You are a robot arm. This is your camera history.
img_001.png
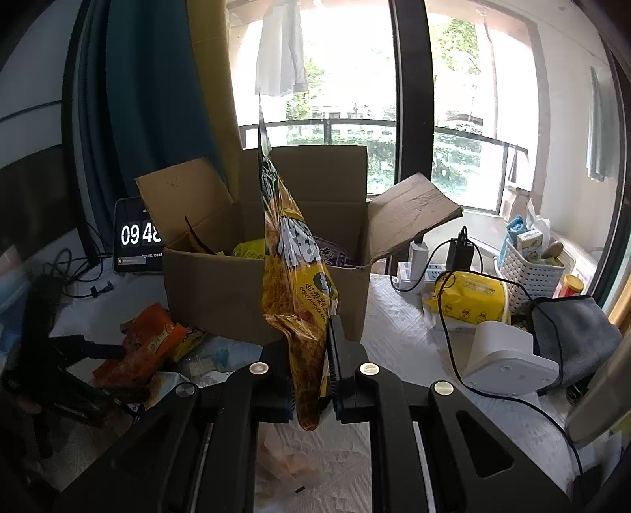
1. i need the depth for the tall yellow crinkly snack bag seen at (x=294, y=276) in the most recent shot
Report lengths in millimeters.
94 mm
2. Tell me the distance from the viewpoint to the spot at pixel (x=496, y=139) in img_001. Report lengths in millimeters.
1393 mm
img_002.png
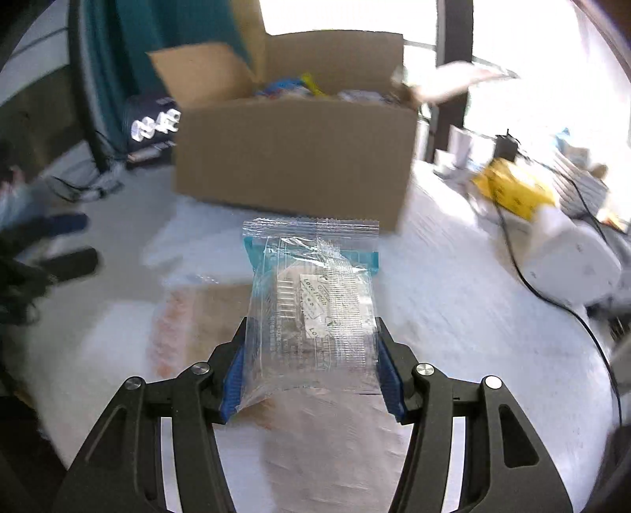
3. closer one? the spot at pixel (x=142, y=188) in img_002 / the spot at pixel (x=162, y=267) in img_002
The spot at pixel (x=162, y=267) in img_002
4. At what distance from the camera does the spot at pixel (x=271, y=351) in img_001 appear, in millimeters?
90 mm
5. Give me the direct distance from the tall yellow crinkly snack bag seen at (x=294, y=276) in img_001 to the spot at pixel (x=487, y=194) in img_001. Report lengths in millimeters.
2239 mm
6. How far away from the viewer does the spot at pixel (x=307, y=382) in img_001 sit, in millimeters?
92 mm
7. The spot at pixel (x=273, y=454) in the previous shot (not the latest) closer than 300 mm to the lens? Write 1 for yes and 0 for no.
1
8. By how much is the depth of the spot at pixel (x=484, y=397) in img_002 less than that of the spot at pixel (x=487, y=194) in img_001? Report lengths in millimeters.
1590 mm
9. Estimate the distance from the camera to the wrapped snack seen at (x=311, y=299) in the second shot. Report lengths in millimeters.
106 mm
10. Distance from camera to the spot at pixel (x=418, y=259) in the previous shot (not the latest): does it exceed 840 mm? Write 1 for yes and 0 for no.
0
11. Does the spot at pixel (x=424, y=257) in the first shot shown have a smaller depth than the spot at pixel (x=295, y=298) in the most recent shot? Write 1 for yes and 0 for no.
0
